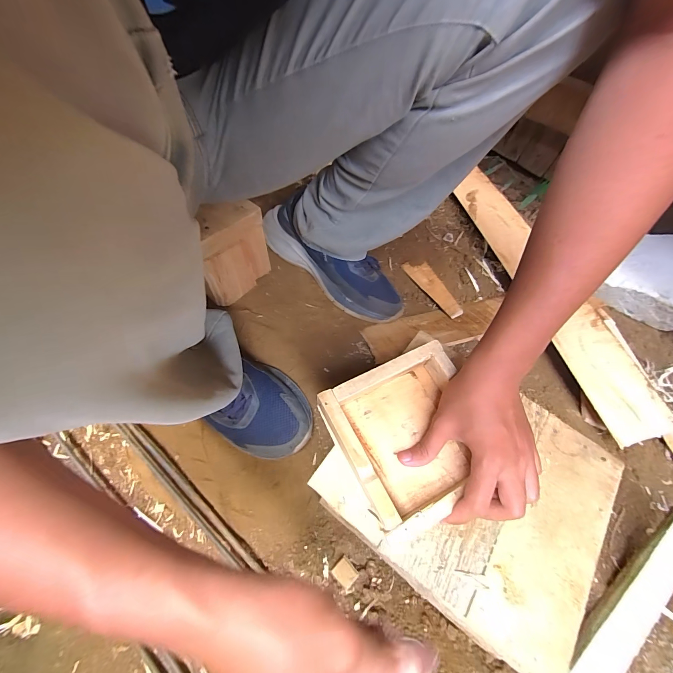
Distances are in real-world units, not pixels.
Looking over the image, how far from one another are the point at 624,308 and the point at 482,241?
1.027 feet

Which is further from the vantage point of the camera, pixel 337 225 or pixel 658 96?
pixel 337 225

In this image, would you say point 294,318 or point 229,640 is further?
point 294,318

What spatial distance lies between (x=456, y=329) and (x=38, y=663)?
70.6 cm

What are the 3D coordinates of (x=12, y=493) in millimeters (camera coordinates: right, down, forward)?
(-169, 82, 164)

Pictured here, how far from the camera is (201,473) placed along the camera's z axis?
443 millimetres

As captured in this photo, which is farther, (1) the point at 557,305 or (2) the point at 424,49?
(1) the point at 557,305

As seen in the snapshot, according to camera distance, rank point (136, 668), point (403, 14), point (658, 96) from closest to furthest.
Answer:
point (658, 96) → point (403, 14) → point (136, 668)

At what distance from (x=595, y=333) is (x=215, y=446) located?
627 millimetres

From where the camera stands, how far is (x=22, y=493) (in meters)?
0.166

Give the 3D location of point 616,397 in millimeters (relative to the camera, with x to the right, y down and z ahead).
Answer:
(415, 91, 468)

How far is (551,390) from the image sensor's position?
20.77 inches

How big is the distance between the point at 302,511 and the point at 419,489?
6.81 inches

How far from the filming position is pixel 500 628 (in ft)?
0.898

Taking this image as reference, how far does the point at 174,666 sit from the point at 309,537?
0.216m

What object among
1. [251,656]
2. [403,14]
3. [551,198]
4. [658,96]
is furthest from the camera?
[551,198]

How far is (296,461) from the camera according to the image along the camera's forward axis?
0.424m

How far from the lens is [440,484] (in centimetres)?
31.9

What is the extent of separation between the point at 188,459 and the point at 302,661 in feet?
1.148

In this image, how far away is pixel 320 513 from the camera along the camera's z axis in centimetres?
40.2

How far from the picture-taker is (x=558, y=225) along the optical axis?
0.804ft

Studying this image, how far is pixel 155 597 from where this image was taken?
0.161 meters

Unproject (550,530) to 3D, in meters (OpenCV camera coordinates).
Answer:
(0.215, 0.195, 0.318)
